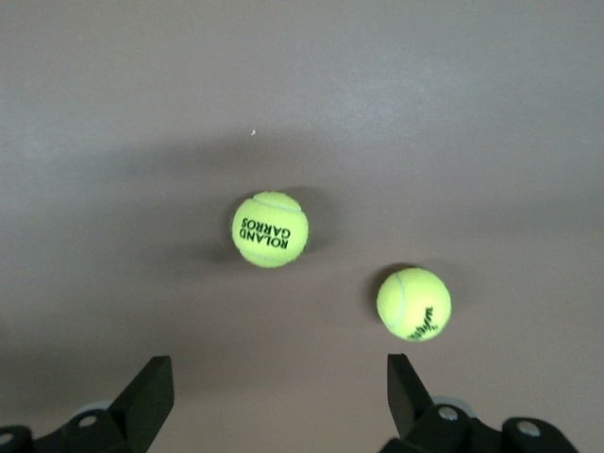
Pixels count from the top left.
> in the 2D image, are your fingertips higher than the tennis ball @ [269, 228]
No
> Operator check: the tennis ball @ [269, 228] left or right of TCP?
Left
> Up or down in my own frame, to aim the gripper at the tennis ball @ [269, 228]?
Up
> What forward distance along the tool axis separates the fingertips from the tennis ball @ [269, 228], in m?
0.147 meters
